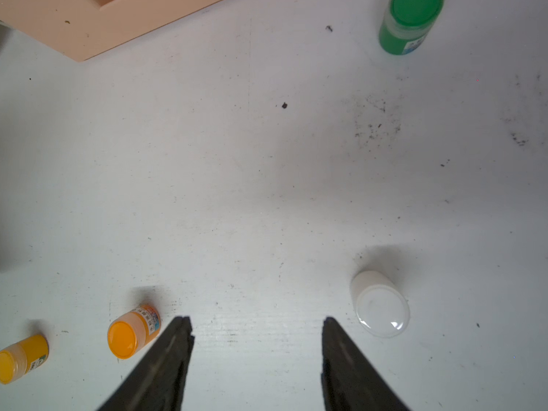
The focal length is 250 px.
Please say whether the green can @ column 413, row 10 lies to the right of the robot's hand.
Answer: Yes.
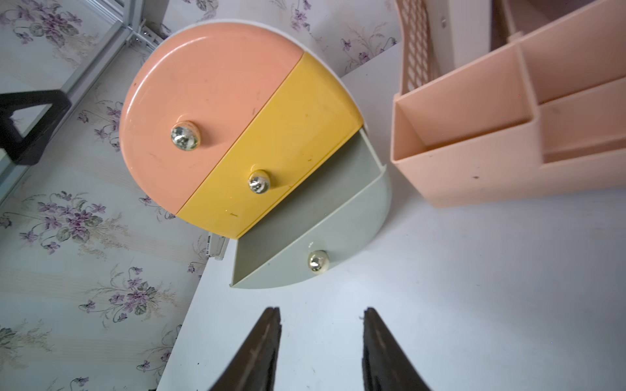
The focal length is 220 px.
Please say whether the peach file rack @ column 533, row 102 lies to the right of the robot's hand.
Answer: Yes.
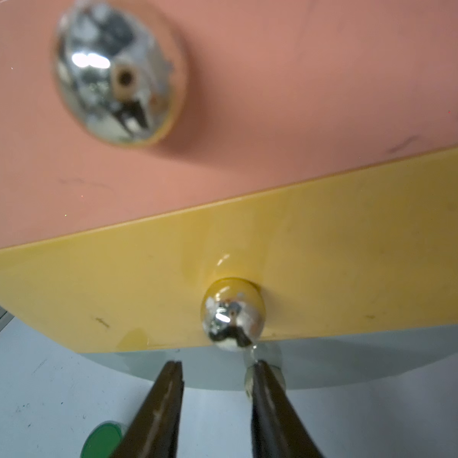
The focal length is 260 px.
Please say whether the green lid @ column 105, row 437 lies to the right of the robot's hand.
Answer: No.
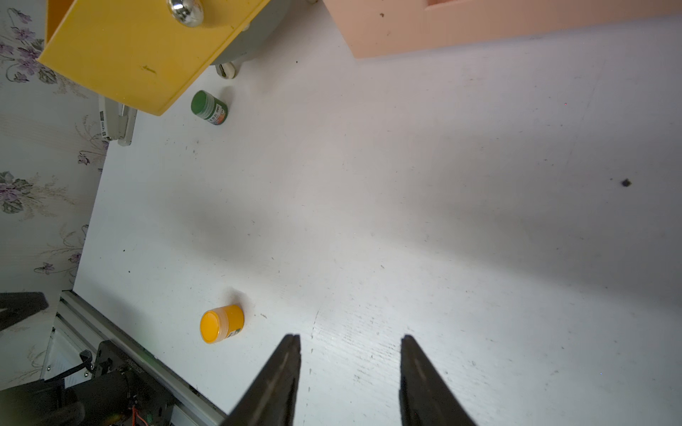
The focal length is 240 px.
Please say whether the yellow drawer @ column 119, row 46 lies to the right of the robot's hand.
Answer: No.
